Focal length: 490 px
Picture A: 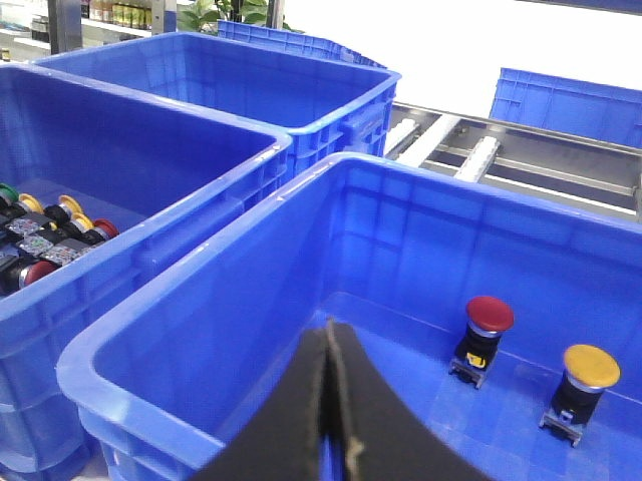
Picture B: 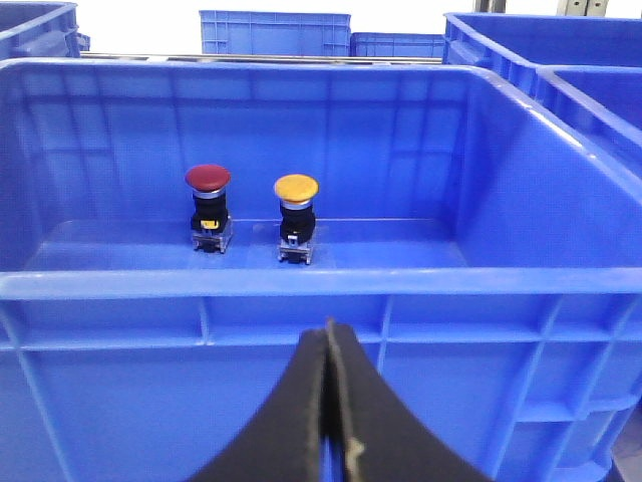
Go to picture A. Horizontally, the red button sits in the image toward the right.
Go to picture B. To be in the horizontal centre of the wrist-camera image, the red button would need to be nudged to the right.
